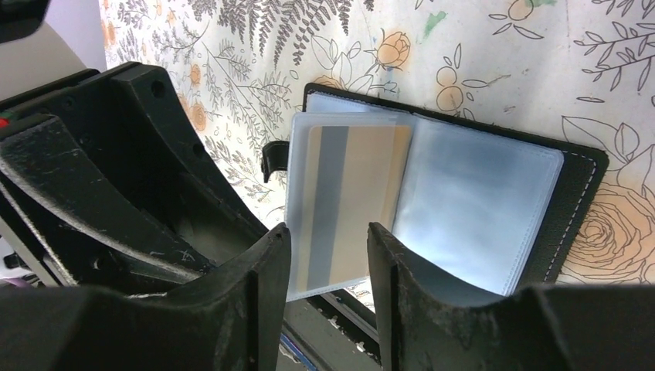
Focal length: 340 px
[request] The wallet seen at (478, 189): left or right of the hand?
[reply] Right
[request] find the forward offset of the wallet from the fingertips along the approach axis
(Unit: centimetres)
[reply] 1.0 centimetres
